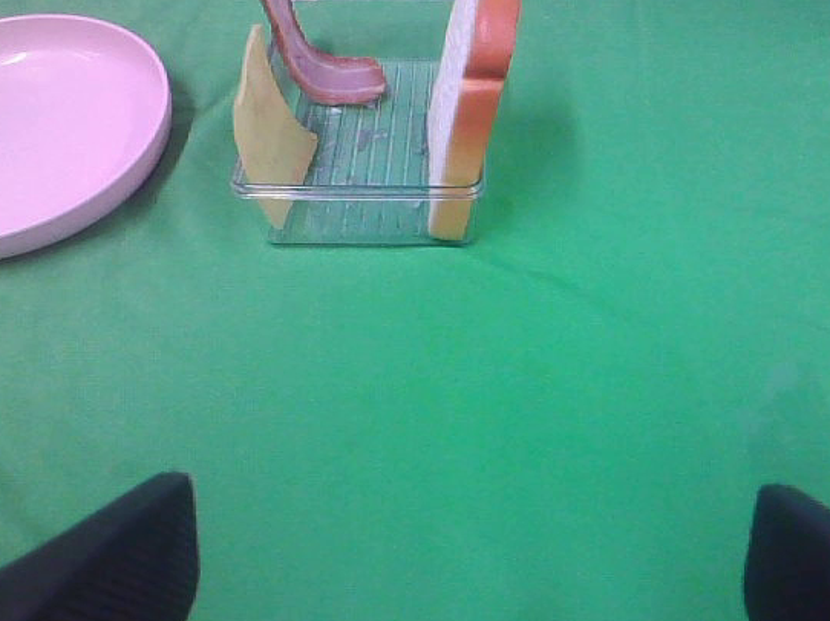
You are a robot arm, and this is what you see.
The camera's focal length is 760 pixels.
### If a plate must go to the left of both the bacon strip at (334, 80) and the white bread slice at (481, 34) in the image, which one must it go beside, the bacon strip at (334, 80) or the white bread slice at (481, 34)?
the bacon strip

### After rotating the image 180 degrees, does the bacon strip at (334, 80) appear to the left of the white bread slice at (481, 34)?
no

